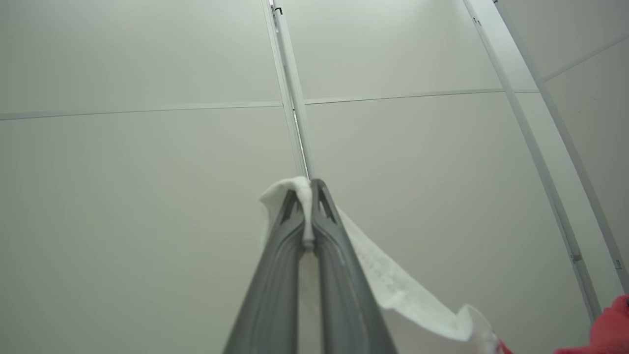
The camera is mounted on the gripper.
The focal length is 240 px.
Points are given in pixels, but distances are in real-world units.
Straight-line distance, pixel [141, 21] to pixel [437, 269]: 124.2 centimeters.
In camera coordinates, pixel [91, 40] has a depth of 67.2 centimeters.
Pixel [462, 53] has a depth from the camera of 111.0 centimeters.
